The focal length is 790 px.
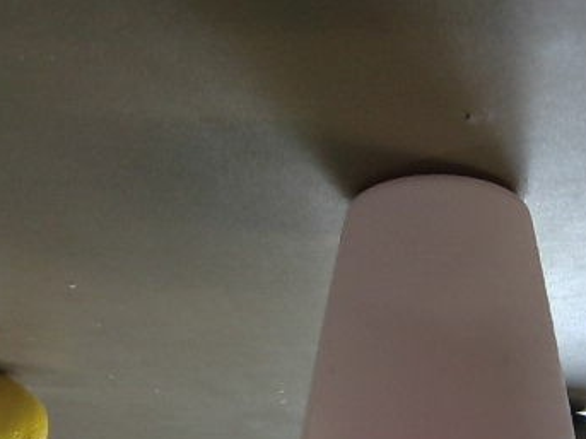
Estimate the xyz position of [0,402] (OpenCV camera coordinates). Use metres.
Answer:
(-0.174, 0.109, 0.511)

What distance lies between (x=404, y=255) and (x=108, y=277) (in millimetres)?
168

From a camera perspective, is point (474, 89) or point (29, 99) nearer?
point (474, 89)

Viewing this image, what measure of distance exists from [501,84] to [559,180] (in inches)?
2.21

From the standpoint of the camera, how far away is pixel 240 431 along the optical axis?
2.424 ft

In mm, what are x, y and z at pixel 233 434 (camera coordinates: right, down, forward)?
(-54, 199, 766)

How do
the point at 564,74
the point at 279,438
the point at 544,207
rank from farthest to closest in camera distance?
the point at 279,438 → the point at 544,207 → the point at 564,74

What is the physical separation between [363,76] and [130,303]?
0.222 metres

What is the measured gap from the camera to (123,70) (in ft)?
0.618

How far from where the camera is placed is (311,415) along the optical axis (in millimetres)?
211

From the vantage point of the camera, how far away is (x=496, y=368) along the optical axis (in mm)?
190

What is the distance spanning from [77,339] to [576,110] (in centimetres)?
32.6

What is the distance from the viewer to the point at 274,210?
26.0cm

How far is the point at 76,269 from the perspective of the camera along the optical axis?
330 mm

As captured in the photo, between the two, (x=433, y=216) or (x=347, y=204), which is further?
(x=347, y=204)

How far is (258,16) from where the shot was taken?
0.536ft

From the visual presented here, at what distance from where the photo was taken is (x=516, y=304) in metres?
0.201

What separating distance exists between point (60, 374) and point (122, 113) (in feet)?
1.196

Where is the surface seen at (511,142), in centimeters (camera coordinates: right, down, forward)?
(5.8, -2.0, 20.4)

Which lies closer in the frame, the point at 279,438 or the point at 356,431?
the point at 356,431

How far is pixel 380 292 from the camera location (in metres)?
0.206

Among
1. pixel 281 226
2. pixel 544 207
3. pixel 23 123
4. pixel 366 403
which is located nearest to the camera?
pixel 366 403

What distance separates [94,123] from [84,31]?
0.139 ft
